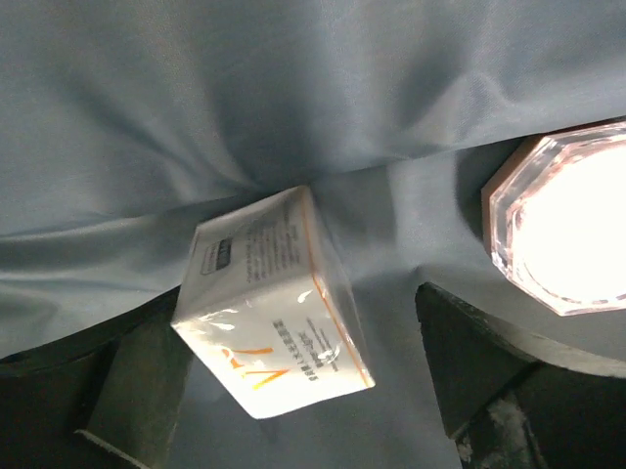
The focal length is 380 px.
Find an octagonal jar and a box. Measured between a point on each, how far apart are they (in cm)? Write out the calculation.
Octagonal jar: at (562, 225), depth ~ 12.5 cm
Box: at (275, 313), depth ~ 10.2 cm
Difference across the image ~ 9.6 cm
Depth difference = 12.5 - 10.2 = 2.3 cm
Total distance = sqrt(difference across the image**2 + depth difference**2) = sqrt(9.6**2 + 2.3**2) = 9.9 cm
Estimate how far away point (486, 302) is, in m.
0.162
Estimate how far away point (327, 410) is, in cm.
16.5
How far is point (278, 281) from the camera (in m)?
0.099
